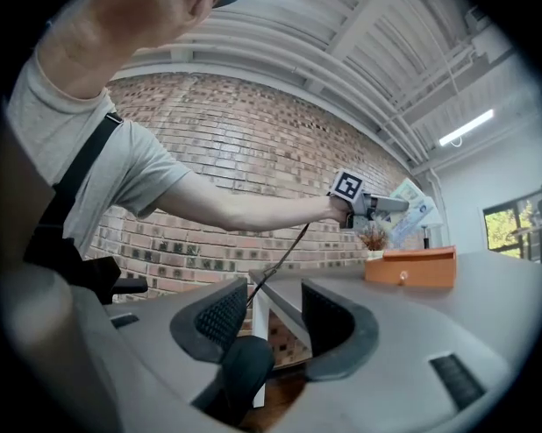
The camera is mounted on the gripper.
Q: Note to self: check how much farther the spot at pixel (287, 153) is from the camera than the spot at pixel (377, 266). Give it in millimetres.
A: 522
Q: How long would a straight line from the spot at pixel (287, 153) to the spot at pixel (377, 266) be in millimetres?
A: 760
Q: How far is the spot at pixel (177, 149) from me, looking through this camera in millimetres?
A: 572
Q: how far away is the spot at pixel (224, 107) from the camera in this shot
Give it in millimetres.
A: 711
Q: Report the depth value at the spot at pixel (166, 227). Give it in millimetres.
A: 499
